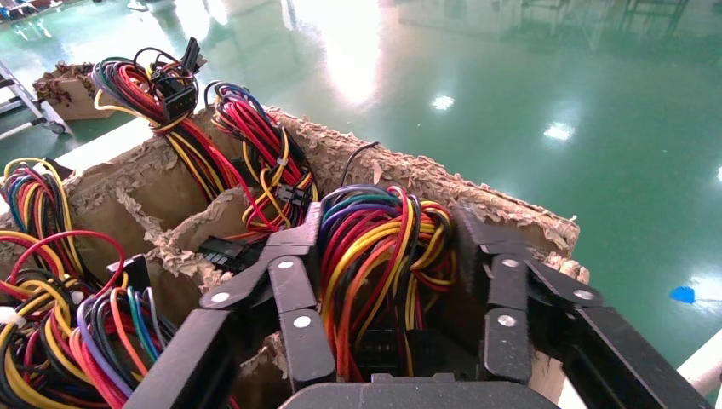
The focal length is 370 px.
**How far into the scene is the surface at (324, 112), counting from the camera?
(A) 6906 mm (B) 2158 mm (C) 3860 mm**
(B)

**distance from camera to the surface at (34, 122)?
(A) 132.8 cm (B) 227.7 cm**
(B)

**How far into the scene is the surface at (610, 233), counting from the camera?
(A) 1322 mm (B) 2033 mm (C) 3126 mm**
(A)

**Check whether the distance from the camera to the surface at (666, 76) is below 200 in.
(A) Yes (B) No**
(A)

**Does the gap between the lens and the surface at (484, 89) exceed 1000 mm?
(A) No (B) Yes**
(B)

